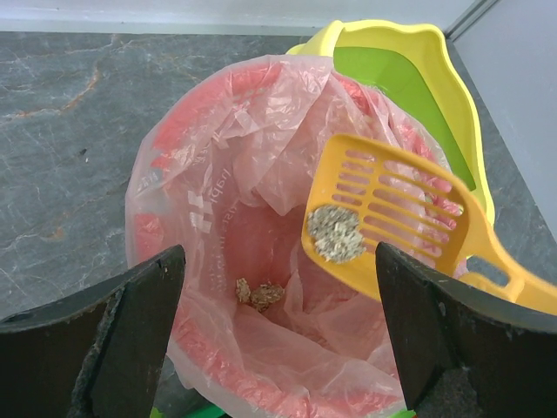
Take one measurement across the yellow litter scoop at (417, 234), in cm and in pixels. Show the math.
Real size ≈ 13.7 cm
Edges: (309, 197), (530, 273)
Size in the image = √((530 − 309)² + (273 − 197)²) = 234 px
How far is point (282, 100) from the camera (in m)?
0.264
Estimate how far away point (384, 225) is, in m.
0.234
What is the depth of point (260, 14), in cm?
56.9
